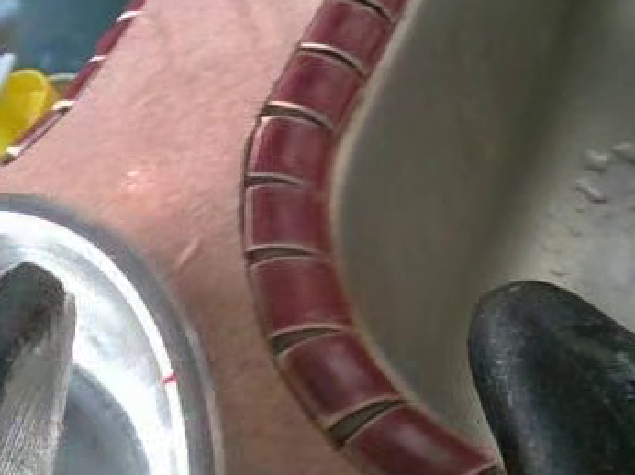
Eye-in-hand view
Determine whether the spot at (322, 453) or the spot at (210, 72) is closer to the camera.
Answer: the spot at (322, 453)
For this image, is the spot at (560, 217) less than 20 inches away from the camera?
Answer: Yes
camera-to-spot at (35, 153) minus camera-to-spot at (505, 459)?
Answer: Just about 3.5 inches.
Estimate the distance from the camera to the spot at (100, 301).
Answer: Roughly 5.0 inches.
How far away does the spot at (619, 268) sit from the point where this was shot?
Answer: Approximately 11.7 inches.
